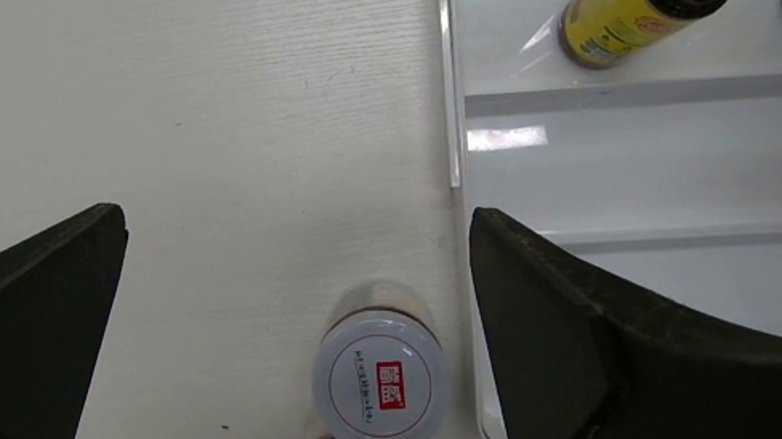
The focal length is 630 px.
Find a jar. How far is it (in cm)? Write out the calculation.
Location: (380, 377)
Edge pixels: (313, 396), (440, 348)
Size in the image = √((440 - 313)² + (396 - 348)²) = 136 px
True size ≈ 6.0 cm
Distance from the camera = focal length × true size / size in the image = 630 × 6.0 / 136 = 27.8 cm
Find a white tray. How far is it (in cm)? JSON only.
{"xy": [678, 167], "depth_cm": 34.9}
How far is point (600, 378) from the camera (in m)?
0.078
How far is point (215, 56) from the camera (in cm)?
38.7
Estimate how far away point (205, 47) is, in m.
0.388
